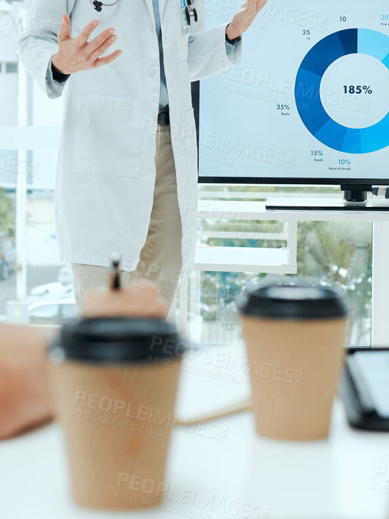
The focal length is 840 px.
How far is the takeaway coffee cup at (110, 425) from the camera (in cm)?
52.7
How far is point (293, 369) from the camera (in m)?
0.667
